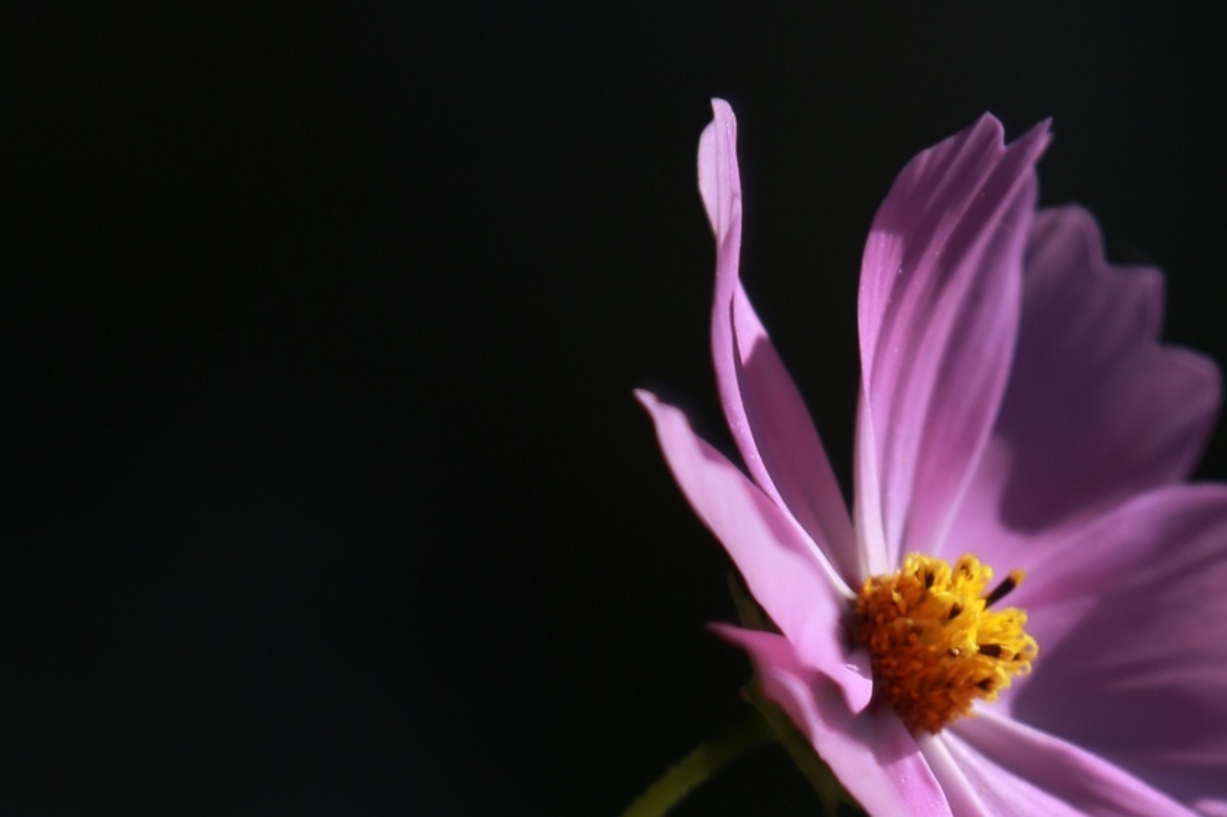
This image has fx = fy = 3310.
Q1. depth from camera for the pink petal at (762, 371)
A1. About 21.0 centimetres.

